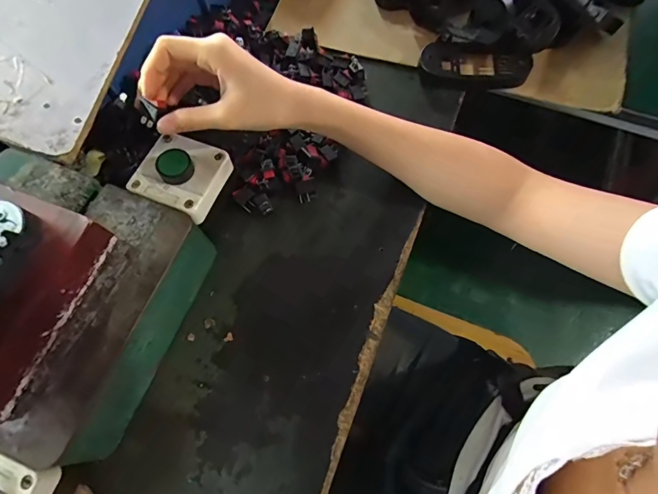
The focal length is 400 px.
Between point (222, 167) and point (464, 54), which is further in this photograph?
point (464, 54)

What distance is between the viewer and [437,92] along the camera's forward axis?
0.427 meters

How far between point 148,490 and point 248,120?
298mm

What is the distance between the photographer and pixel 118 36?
311 mm

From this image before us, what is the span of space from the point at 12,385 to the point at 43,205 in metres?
0.120

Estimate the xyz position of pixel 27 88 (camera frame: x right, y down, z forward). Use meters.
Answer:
(-0.217, -0.114, 0.289)

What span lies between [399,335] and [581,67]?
378 millimetres

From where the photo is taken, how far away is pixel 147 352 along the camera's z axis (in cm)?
30.5

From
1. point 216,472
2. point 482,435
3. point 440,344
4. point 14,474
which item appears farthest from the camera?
point 440,344

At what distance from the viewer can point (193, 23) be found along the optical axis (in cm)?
44.0

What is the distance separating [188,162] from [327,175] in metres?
0.129

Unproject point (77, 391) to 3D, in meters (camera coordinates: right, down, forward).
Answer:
(-0.167, 0.096, 0.266)

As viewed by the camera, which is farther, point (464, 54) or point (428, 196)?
point (464, 54)

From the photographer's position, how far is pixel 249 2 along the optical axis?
18.09 inches

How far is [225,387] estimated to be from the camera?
1.086 feet

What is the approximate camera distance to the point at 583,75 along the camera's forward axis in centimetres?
42.2

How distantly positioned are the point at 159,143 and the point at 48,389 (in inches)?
8.24

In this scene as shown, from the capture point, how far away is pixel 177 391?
13.09 inches

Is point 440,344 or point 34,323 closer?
point 34,323

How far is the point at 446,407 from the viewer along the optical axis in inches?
18.41

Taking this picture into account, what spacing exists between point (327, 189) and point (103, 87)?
202 mm

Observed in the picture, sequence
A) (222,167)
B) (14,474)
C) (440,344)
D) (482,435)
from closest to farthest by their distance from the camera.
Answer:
(14,474)
(222,167)
(482,435)
(440,344)

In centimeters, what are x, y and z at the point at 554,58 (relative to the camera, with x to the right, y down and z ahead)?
(23.5, -19.6, 41.7)
